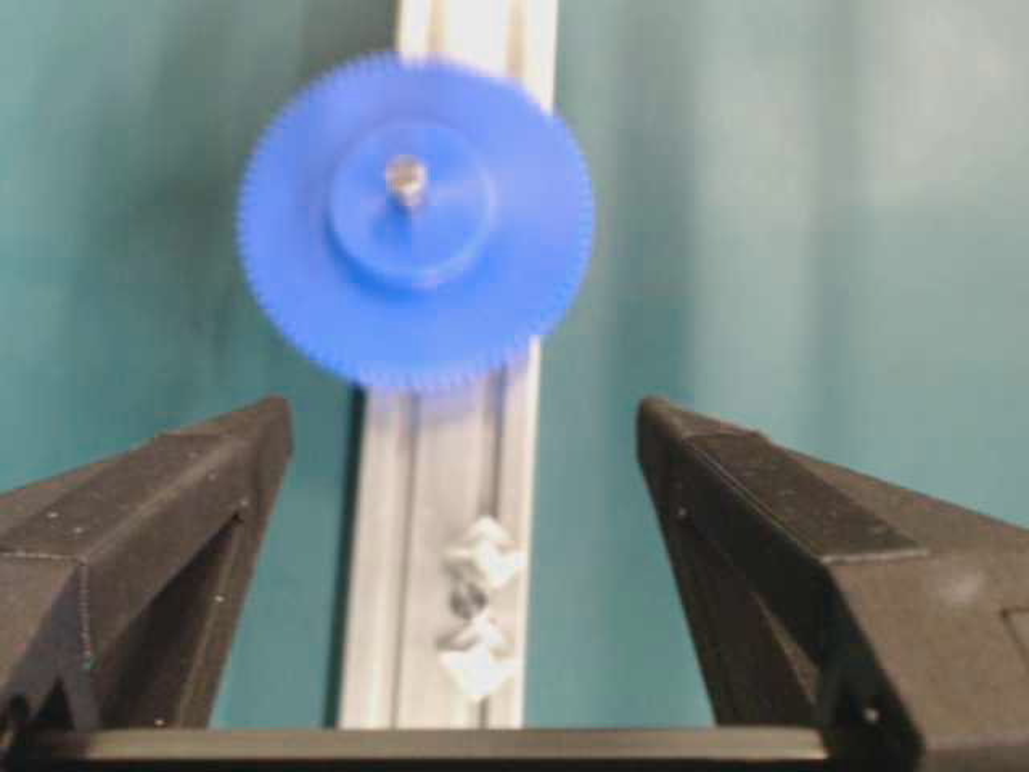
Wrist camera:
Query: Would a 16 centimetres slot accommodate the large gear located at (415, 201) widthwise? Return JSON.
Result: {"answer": true}
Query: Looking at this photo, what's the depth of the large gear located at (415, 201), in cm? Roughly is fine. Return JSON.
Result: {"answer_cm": 34}
